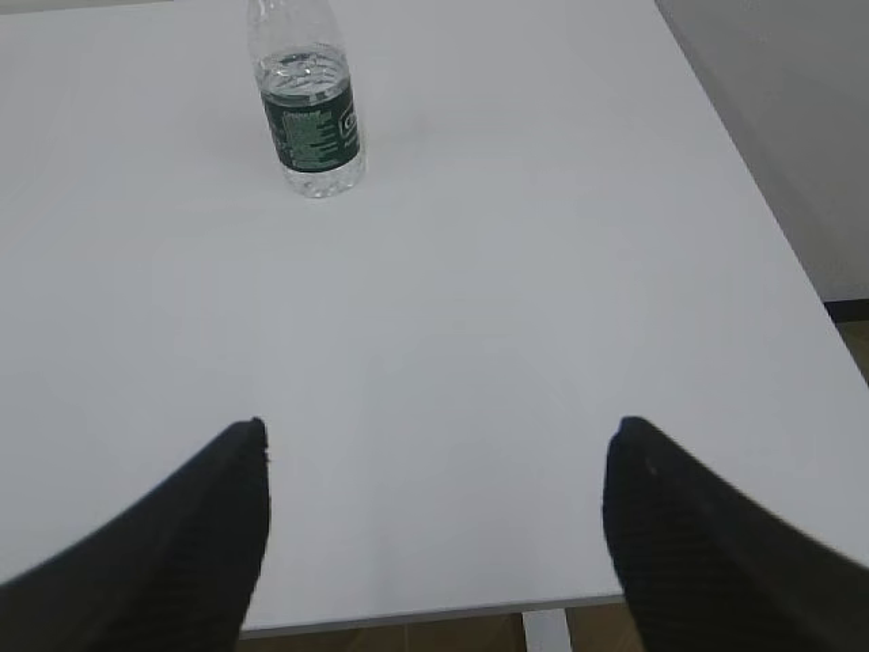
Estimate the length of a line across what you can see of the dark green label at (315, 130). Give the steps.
Actual size: about 5.6 cm
Edge pixels: (273, 135), (356, 126)
Apparent size = sqrt((356 - 273)^2 + (135 - 126)^2) = 83 px
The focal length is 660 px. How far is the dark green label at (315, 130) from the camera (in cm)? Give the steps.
Distance = focal length * actual size / apparent size = 660 * 5.6 / 83 = 44.5 cm
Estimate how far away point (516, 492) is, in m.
0.337
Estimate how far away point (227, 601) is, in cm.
9.9
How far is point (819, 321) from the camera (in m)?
0.401
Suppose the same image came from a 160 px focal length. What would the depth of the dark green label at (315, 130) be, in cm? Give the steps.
Distance = focal length * actual size / apparent size = 160 * 5.6 / 83 = 10.8 cm
